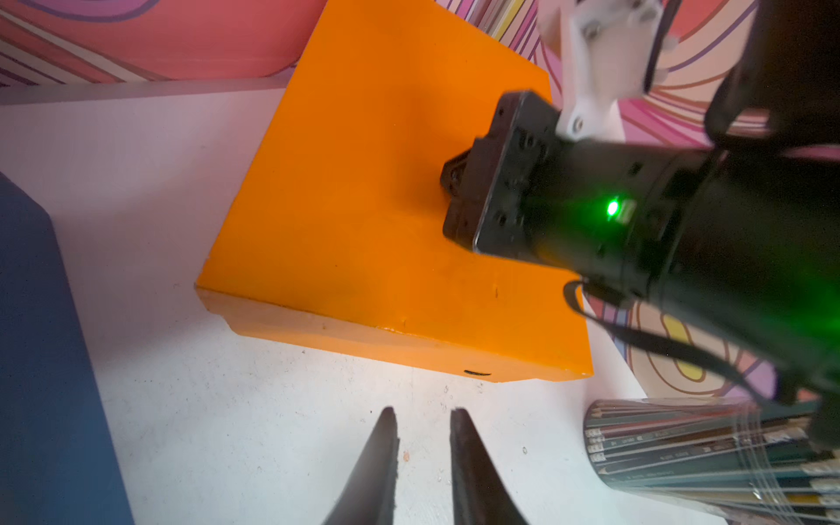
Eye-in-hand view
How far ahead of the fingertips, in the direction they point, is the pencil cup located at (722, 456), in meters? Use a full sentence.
The forward distance from the fingertips along the approach axis to the pencil cup located at (722, 456) is 0.074 m.

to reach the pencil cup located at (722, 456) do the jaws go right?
Yes

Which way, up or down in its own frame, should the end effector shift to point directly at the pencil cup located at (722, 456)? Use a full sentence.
In the gripper's frame, pointing straight at the pencil cup located at (722, 456) requires the gripper to move down.

